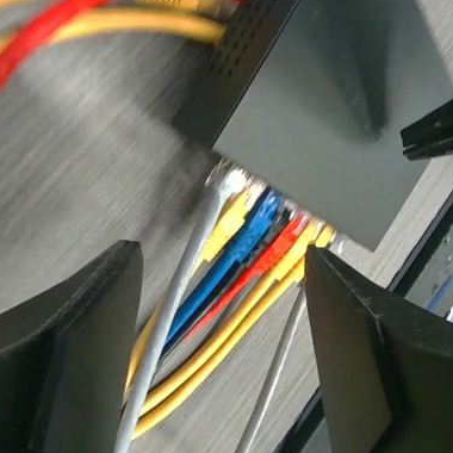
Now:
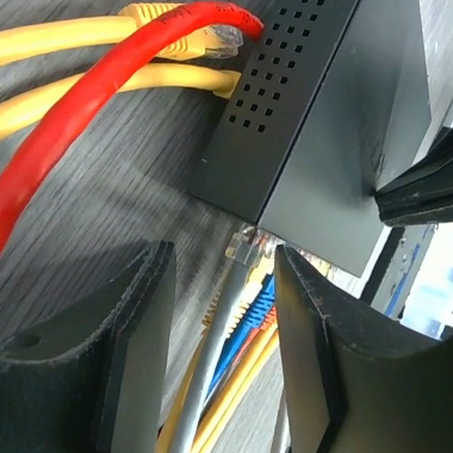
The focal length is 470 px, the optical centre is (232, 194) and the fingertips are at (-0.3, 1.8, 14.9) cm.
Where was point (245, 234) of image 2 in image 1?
[222, 168]
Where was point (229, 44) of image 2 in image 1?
[222, 2]
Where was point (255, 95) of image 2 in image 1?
[230, 48]
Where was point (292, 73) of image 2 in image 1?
[258, 30]
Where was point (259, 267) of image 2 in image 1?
[239, 201]
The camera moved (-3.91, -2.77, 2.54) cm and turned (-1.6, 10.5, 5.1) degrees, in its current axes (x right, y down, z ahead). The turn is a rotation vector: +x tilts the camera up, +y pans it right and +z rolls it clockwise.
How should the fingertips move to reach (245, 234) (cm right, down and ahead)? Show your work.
In image 1: (222, 168)
Lens distortion: small
With the camera's turn undone = (222, 168) rotated by (1.6, -10.5, -5.1) degrees = (132, 159)
Parallax in x = 132 - 245 = -113 px
Pixels from centre = 132 - 232 = -100 px
Depth = (focal length × move right - pixels from centre × move ahead) / parallax = (470 × (-3.91) - (-100) × 2.54) / (-113) = (-1837.7 - (-254)) / (-113) = -1583.7 / (-113) = 14.0 cm
Right of the camera = (x - centre x) × depth / focal length = (245 - 232) × 14.0 / 470 = 0.4 cm
Down from the camera = (y - centre y) × depth / focal length = (234 - 194) × 14.0 / 470 = 1.2 cm
From the fingertips = (right, down, depth) - fingertips = (0.4, 1.2, 14.0) - (-0.3, 1.8, 14.9) = (0.7, -0.6, -0.9) cm
If I closed now, would that point be between the fingertips? maybe
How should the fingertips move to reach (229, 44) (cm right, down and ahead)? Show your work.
In image 1: (222, 2)
Lens distortion: small
With the camera's turn undone = (222, 2) rotated by (1.6, -10.5, -5.1) degrees = (115, -13)
Parallax in x = 115 - 229 = -114 px
Pixels from centre = 115 - 232 = -117 px
Depth = (focal length × move right - pixels from centre × move ahead) / parallax = (470 × (-3.91) - (-117) × 2.54) / (-114) = (-1837.7 - (-297.18)) / (-114) = -1540.52 / (-114) = 13.5 cm
Right of the camera = (x - centre x) × depth / focal length = (229 - 232) × 13.5 / 470 = -0.1 cm
Down from the camera = (y - centre y) × depth / focal length = (44 - 194) × 13.5 / 470 = -4.3 cm
From the fingertips = (right, down, depth) - fingertips = (-0.1, -4.3, 13.5) - (-0.3, 1.8, 14.9) = (0.2, -6.1, -1.4) cm
If I closed now, would that point be between the fingertips? no
